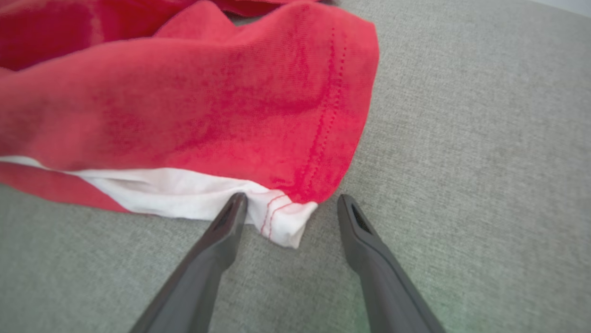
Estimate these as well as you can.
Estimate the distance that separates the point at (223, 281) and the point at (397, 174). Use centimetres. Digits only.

8.4

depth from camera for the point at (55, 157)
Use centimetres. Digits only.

8.1

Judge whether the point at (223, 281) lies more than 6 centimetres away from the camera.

yes

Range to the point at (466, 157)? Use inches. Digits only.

4.1

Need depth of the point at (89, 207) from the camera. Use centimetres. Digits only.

10.4

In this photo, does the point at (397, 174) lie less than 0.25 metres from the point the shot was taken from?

yes

